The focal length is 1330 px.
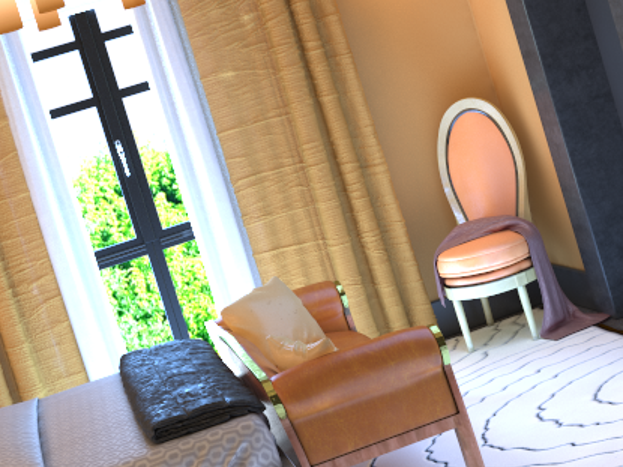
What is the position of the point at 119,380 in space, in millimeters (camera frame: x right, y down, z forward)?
(-769, 584, 5371)

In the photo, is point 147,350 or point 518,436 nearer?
point 518,436

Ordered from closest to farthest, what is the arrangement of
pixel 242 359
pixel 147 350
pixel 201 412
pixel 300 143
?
1. pixel 201 412
2. pixel 242 359
3. pixel 147 350
4. pixel 300 143

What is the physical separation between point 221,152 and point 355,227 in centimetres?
76

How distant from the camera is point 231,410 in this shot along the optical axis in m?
4.31

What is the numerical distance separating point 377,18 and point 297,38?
478 millimetres

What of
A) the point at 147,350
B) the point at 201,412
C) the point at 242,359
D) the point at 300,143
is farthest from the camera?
the point at 300,143

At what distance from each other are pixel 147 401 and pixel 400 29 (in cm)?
287

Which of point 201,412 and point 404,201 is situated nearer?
point 201,412

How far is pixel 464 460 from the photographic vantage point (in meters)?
4.56

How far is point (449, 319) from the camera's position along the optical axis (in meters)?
6.87

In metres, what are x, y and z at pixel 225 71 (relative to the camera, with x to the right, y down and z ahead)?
(-0.42, -0.79, 6.42)

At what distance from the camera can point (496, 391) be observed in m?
5.64

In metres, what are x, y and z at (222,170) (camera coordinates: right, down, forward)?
(-0.44, -0.31, 6.55)

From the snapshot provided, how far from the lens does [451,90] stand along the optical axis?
682 cm

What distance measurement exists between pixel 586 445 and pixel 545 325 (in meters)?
1.63

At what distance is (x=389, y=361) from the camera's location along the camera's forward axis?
14.4 ft

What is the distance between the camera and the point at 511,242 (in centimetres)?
620

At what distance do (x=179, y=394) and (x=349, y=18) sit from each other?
2751 millimetres

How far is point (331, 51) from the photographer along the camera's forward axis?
21.4 ft

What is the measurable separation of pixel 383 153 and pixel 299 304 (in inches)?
53.2

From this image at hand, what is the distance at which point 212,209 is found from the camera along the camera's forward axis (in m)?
6.47

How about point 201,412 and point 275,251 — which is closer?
point 201,412
